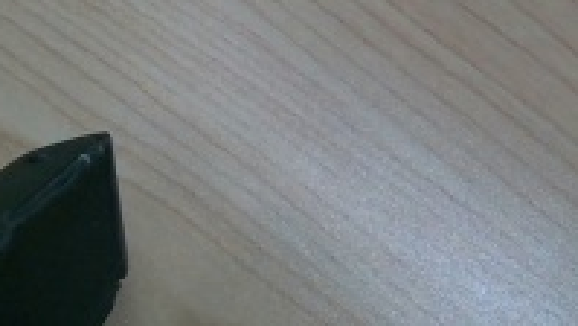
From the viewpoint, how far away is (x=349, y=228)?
0.371 feet

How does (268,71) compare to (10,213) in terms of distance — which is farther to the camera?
(268,71)

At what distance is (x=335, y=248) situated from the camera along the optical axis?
112 millimetres

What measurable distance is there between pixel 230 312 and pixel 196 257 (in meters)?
0.012

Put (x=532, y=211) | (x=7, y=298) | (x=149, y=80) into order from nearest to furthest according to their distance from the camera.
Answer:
(x=7, y=298) → (x=532, y=211) → (x=149, y=80)

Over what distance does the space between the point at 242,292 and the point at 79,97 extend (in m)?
0.053

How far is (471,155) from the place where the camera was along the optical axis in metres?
0.116

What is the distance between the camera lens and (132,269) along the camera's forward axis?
115 mm

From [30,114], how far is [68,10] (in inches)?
1.02

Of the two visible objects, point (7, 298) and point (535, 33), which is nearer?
point (7, 298)

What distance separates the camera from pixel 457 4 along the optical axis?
0.130 metres

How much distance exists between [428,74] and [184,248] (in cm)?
5.7

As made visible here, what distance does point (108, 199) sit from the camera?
3.58 inches

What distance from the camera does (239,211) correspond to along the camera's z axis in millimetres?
117

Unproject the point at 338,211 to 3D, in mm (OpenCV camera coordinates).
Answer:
(9, 9, 115)

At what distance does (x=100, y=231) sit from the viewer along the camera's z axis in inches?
3.50

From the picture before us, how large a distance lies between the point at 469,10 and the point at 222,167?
0.061 m

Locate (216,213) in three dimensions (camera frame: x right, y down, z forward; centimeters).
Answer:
(-1.3, 0.9, 11.7)

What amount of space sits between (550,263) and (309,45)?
6.4cm

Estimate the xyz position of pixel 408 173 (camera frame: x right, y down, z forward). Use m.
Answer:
(0.022, 0.002, 0.116)

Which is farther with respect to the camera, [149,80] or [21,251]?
[149,80]

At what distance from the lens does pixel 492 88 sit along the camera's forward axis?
0.121 meters

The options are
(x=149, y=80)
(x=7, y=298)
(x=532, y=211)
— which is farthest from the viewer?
(x=149, y=80)
